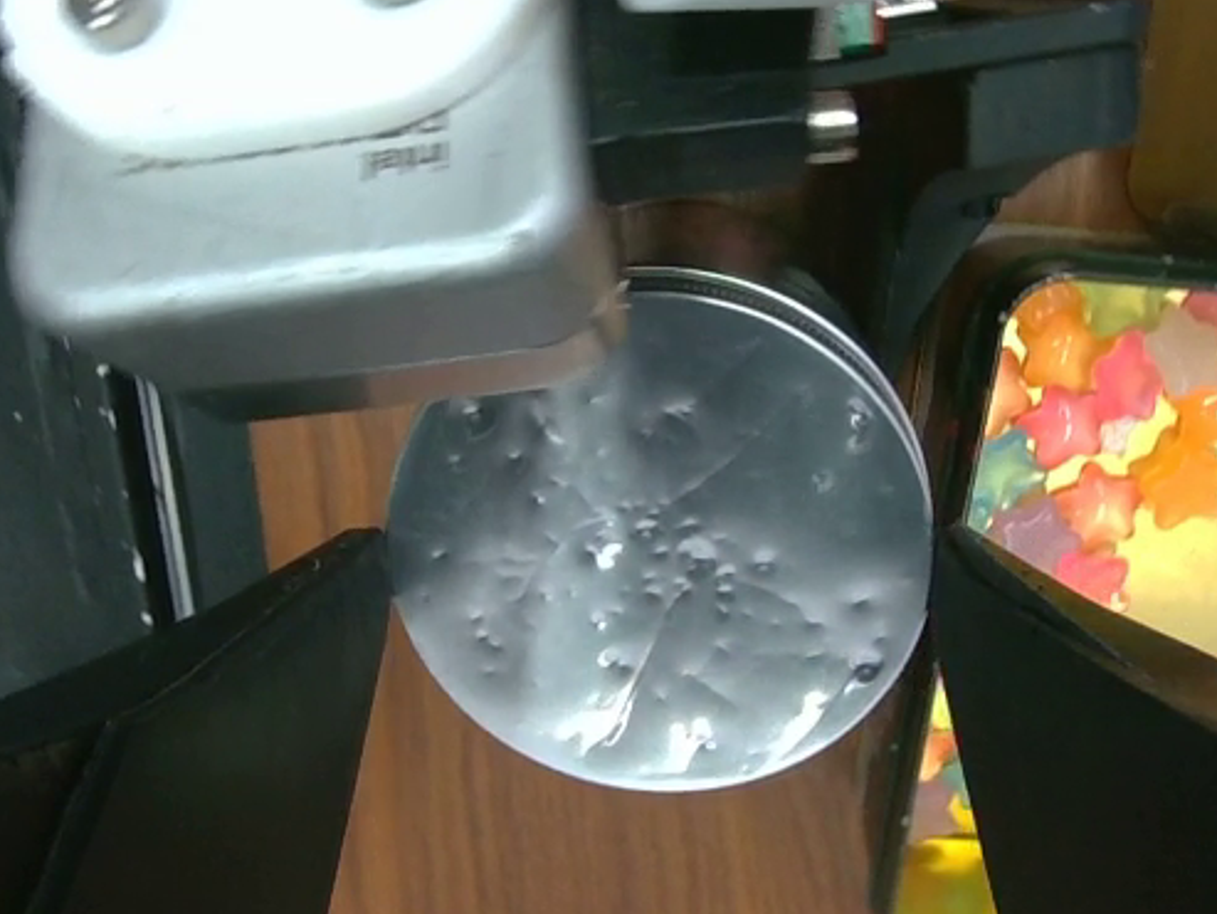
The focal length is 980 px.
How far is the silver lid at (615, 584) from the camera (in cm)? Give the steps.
Real span ≈ 8.4 cm
Opposite edges: (447, 692), (896, 405)
Span in the image = sqrt((896 - 447)^2 + (692 - 405)^2) = 533 px
Depth = focal length * real span / span in the image = 980 * 8.4 / 533 = 15.4 cm
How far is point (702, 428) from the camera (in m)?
0.14
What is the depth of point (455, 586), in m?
0.15
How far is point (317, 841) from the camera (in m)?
0.12
